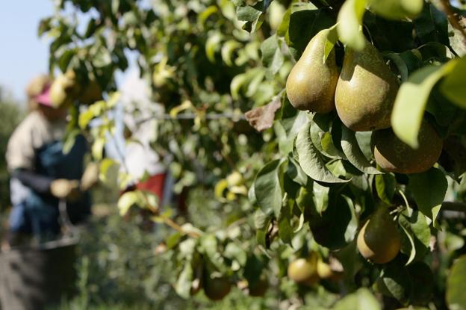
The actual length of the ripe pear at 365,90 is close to 3.7 inches.
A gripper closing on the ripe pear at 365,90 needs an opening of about 2.6 inches.
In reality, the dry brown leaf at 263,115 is 1.3 inches wide.
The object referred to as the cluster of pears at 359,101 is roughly 7.4 inches long.
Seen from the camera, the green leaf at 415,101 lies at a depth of 30.2 inches.
